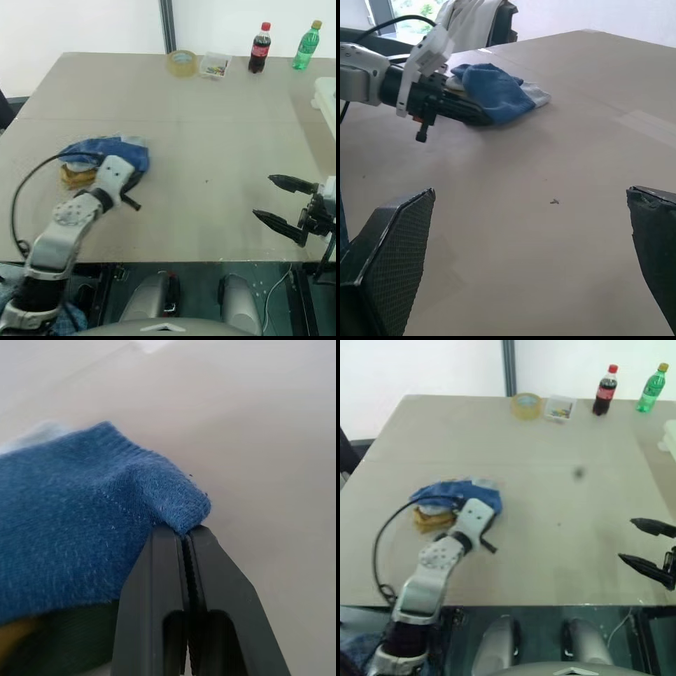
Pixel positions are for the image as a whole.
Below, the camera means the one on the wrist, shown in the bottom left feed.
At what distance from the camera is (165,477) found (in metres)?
0.098

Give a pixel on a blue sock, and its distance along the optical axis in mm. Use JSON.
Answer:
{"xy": [52, 535], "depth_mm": 103}

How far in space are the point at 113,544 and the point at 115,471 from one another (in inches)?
1.31

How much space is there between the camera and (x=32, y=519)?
108 mm

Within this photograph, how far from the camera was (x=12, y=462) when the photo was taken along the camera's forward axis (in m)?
0.133

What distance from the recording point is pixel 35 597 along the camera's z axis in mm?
96

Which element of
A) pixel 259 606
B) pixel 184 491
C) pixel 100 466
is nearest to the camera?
pixel 259 606

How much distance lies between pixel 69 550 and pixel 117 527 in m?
0.020

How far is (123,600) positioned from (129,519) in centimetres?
4.5

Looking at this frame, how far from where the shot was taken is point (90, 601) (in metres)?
0.096

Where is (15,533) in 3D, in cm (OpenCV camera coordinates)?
(-6.0, 1.0, 10.5)

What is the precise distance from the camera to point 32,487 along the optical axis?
119 millimetres

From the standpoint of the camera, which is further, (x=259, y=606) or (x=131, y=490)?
(x=131, y=490)

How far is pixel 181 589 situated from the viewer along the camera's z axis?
0.064 metres

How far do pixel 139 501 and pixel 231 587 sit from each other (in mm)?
49

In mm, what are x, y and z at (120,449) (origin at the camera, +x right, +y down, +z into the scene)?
(-23, -28, 131)

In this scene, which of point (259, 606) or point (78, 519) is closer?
point (259, 606)

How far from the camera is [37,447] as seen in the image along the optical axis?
0.139 m
